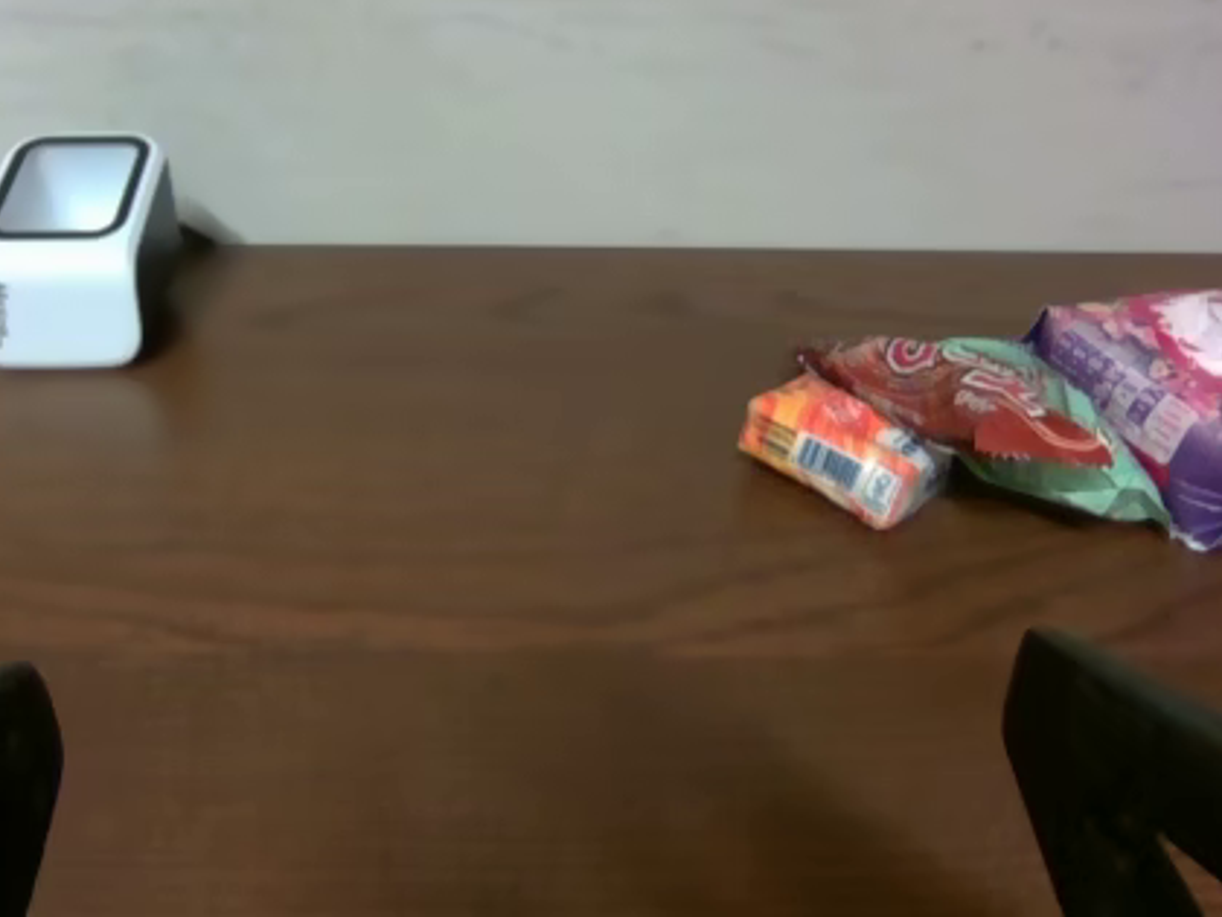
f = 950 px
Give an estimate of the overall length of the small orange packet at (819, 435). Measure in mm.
78 mm
